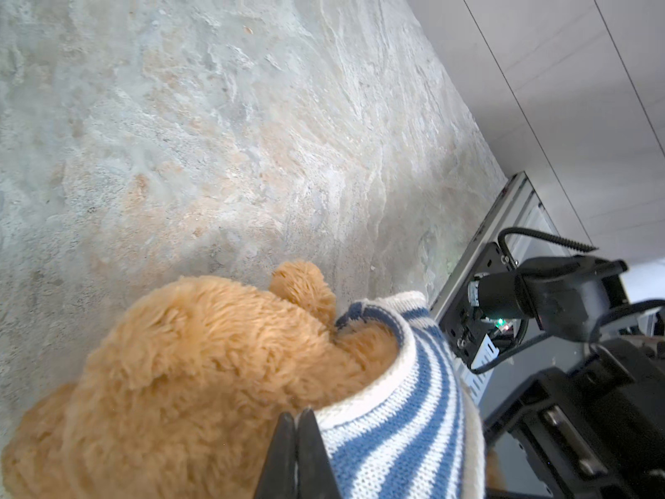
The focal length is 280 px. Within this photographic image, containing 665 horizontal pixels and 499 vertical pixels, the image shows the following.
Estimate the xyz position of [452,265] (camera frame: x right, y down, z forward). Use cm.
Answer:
(17.9, 2.5, 45.5)

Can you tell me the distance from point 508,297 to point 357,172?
0.830 ft

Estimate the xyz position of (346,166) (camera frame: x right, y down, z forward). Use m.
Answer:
(0.015, -0.099, 0.375)

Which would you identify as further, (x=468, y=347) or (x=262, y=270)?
(x=468, y=347)

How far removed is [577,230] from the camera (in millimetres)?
660

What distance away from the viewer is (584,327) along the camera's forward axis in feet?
1.053

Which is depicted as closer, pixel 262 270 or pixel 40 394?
pixel 40 394

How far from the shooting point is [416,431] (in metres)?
0.117

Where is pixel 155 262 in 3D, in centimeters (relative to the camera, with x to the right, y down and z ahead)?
(-15.7, 1.1, 22.6)

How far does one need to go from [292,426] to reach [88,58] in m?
0.330

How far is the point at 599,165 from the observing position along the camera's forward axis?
1.901 ft

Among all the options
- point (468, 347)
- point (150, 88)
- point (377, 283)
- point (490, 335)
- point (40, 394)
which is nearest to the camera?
point (40, 394)

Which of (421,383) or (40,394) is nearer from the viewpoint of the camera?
(421,383)

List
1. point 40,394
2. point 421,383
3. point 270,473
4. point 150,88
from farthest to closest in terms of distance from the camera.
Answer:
point 150,88 → point 40,394 → point 421,383 → point 270,473

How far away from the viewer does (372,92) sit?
0.433m

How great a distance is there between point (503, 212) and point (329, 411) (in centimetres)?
57.1

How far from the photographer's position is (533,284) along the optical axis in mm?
365

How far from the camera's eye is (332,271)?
1.081ft

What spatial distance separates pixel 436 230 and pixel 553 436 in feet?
1.045

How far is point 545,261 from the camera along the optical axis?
378 millimetres

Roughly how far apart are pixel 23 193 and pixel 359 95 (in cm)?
39.2

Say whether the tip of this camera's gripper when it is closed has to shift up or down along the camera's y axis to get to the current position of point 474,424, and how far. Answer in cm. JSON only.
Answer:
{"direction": "down", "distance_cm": 2.7}

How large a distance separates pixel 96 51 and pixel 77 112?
6.1 cm

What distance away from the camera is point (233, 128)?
29.5 centimetres

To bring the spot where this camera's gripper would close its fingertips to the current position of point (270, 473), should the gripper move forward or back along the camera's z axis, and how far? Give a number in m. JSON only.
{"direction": "back", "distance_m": 0.028}

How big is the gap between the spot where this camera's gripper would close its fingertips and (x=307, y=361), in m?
0.044

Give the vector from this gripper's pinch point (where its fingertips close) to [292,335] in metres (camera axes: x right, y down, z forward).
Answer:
(-0.007, -0.015, 0.047)
